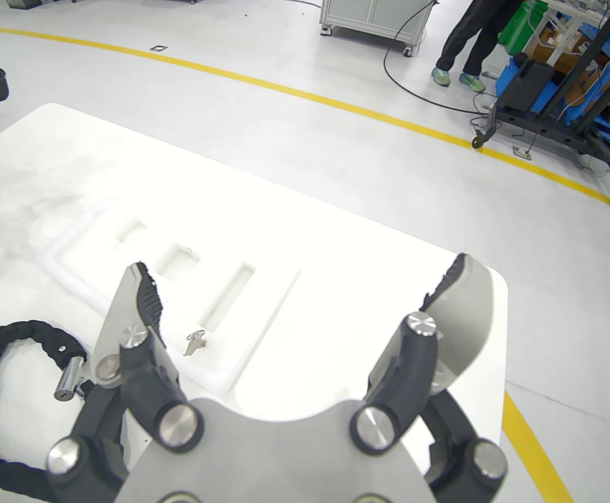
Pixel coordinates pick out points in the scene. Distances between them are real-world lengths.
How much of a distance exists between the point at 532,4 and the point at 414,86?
2034 mm

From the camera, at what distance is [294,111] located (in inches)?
64.84

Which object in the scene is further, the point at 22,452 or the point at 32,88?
the point at 32,88

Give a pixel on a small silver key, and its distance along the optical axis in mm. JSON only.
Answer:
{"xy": [194, 343], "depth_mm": 268}

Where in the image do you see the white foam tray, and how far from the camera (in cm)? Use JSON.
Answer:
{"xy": [227, 347], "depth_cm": 28.8}

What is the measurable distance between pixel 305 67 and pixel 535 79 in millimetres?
1554

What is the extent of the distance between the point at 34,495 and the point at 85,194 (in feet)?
1.34

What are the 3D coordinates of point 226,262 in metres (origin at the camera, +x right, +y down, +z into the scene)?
(-0.110, 0.016, 0.341)

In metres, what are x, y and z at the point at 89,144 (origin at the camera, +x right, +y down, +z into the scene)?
(-0.424, -0.208, 0.459)

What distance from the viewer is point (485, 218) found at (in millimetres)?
1369

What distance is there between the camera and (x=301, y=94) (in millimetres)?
1780

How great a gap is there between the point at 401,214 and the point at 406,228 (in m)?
0.08

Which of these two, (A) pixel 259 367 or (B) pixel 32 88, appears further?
(B) pixel 32 88

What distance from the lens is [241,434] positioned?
5.9 cm

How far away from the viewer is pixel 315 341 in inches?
13.21

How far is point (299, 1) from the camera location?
119.74 inches

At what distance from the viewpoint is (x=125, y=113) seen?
1430mm

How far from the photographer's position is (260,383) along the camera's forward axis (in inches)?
11.80

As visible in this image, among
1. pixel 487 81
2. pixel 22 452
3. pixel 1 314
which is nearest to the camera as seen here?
pixel 22 452
